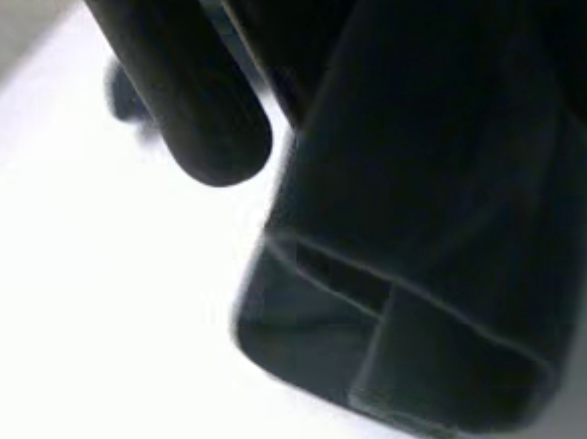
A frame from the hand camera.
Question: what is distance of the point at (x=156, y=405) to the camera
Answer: Around 32.0 centimeters

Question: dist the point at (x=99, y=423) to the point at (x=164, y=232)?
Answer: Around 9.1 centimeters

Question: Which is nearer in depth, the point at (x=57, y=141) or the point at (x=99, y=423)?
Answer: The point at (x=99, y=423)

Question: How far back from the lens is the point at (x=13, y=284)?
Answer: Around 46.7 centimeters

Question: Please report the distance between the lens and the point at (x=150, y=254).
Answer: Around 38.5 centimeters

